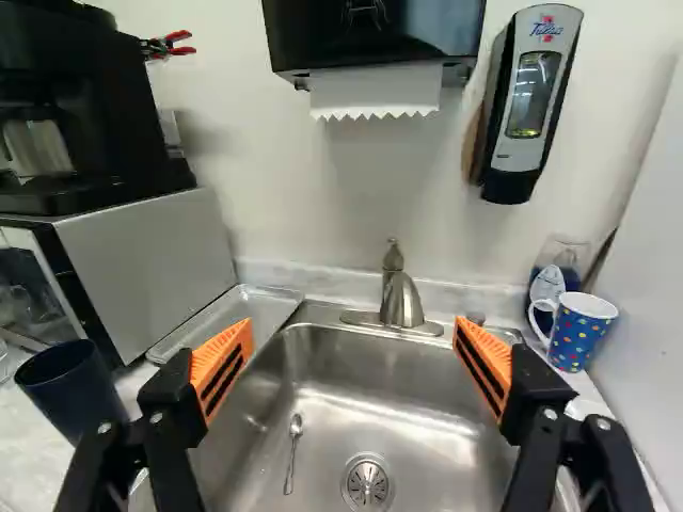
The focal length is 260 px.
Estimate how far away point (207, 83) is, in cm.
61.2
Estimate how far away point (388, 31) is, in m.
0.319
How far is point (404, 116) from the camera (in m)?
0.542
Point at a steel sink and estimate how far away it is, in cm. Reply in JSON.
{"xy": [332, 368], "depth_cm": 67.7}
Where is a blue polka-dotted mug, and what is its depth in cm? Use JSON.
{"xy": [586, 332], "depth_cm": 45.3}
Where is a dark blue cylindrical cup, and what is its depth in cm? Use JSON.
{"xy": [78, 394], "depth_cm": 32.4}
